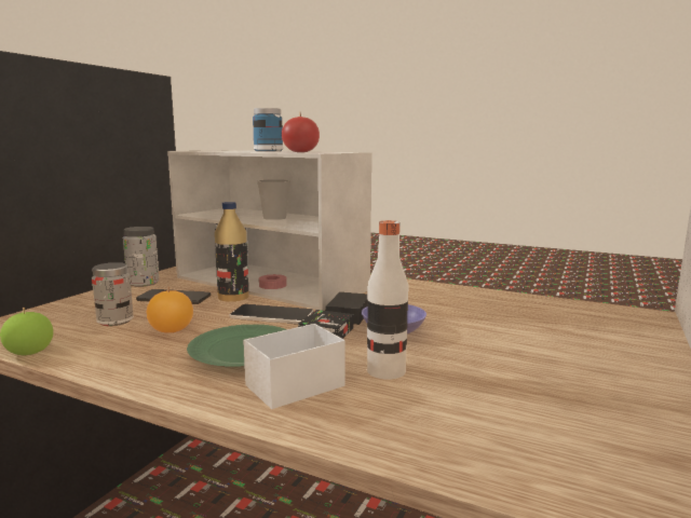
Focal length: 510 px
The segment joining the jar @ (140, 256) and the surface at (395, 336) has a length of 74 centimetres.
The distance from the phone @ (270, 313) to the bottle @ (231, 256) is 17 centimetres.
The distance separating the surface at (103, 281) and the surface at (411, 325) is roughly 57 centimetres.
The z-distance from the camera to the phone @ (270, 313) is 102 centimetres.
